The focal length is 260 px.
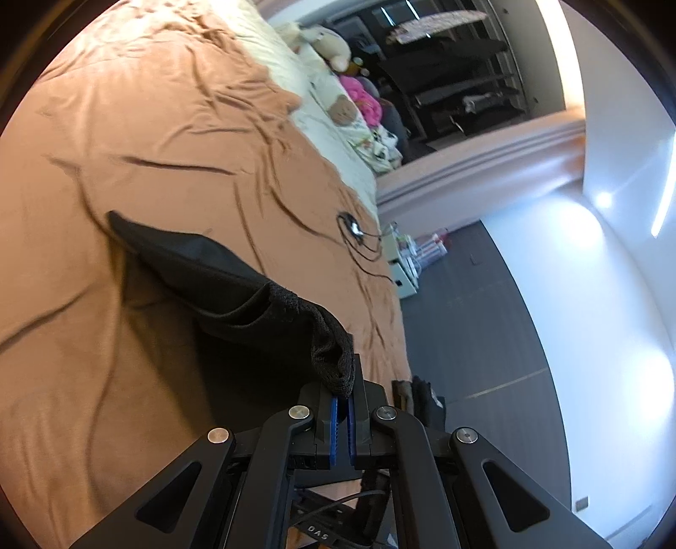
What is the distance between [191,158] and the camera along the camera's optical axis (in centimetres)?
32.3

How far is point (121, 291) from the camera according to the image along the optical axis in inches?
7.03

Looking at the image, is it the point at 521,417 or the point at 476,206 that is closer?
the point at 521,417

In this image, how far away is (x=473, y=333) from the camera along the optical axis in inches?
61.57

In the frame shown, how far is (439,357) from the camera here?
161.8cm

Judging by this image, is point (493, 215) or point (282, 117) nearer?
point (282, 117)

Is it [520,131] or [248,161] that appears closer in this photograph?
[248,161]

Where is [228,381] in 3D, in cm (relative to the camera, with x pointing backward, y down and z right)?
(-23.9, 9.3, -11.4)

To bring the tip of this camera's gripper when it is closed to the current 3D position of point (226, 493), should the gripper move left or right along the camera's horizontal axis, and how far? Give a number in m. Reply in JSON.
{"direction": "left", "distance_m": 0.031}

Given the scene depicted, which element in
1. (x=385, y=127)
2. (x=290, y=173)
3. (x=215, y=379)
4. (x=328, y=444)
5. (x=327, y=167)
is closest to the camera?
(x=328, y=444)

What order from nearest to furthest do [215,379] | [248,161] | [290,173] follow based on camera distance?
[215,379] → [248,161] → [290,173]

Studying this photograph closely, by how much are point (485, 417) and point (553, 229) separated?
1.564 m

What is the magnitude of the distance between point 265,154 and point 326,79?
1.107m

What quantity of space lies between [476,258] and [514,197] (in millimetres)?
658

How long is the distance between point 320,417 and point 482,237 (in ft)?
7.180

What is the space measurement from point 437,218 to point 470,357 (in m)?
1.044

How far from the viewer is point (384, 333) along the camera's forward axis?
2.592 feet

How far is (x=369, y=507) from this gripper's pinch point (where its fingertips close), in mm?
157

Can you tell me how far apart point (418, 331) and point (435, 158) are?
1206mm

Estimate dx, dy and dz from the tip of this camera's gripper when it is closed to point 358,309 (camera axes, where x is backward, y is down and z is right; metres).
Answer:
(-0.564, 0.014, 0.051)

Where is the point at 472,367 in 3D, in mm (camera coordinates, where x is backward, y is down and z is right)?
(-1461, 486, 854)

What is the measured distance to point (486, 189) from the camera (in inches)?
63.86

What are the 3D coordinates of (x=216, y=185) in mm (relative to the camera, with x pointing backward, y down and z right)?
(-366, -174, -202)

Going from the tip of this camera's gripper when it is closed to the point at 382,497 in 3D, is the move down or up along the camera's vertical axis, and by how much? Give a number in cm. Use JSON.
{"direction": "down", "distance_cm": 14.2}

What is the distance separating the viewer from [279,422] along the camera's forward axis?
0.239 feet

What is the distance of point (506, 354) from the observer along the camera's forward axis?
1.372 m

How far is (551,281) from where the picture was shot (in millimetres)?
1391
